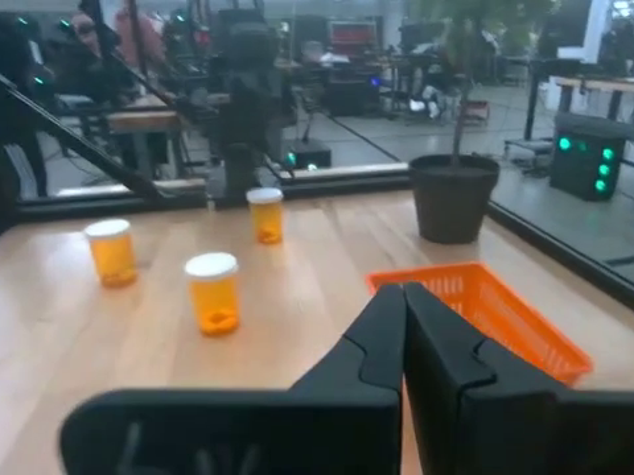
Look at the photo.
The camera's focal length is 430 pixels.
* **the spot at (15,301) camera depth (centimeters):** 47
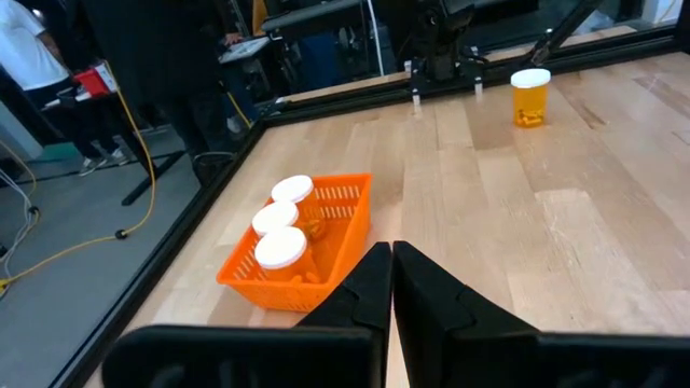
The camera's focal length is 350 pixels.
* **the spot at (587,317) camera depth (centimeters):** 25
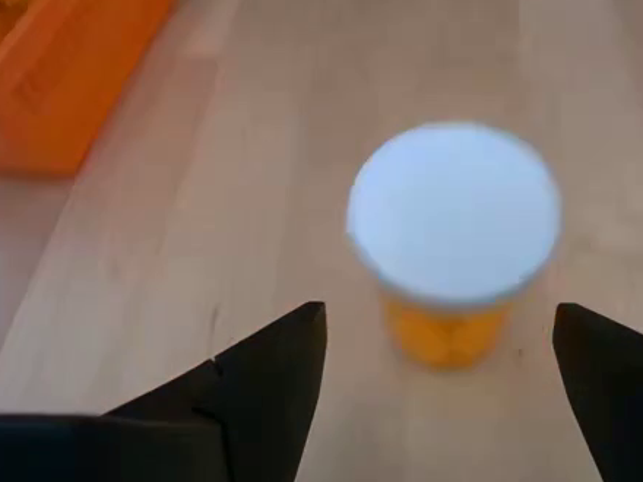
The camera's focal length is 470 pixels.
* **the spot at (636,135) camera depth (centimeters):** 17
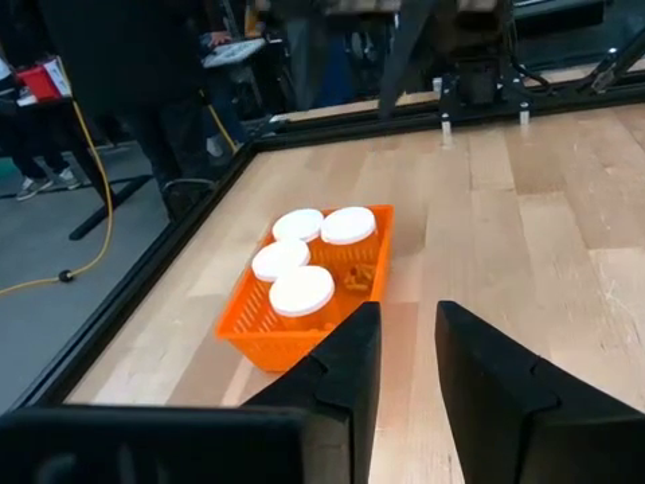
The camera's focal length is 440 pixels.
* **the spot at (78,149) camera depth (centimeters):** 254
